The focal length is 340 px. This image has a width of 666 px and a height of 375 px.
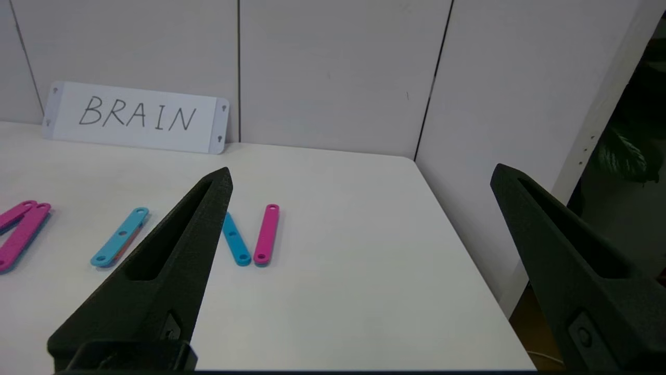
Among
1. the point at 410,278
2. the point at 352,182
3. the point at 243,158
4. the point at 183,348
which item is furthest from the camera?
the point at 243,158

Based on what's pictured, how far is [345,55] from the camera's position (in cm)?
66.2

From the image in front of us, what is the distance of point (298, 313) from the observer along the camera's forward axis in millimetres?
356

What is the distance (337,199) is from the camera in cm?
57.3

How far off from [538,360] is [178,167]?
1332 mm

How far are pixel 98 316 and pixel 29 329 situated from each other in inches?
13.67

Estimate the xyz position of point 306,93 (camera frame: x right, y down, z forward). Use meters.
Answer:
(-0.060, -0.202, 0.695)

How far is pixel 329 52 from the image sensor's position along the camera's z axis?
0.659 meters

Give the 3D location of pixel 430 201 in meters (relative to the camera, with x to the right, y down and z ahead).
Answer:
(0.170, 0.017, 0.607)

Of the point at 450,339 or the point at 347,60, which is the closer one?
the point at 450,339

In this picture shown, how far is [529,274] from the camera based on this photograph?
0.100 metres

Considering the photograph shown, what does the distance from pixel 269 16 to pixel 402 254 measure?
1.604 ft

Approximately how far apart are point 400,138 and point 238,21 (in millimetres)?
401

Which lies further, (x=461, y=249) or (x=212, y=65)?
(x=212, y=65)

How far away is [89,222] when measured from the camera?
448 mm

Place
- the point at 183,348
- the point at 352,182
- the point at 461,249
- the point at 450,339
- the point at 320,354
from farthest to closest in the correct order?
the point at 352,182 > the point at 461,249 > the point at 450,339 > the point at 320,354 > the point at 183,348

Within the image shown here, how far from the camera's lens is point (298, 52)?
656 millimetres

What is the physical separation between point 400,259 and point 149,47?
0.600 m

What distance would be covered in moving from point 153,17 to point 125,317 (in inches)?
27.84

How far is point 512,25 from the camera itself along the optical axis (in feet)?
1.502

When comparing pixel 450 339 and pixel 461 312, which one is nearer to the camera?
pixel 450 339

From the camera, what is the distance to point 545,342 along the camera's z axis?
126.4 cm

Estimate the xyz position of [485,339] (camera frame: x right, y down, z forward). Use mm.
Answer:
(157, 154, 351)
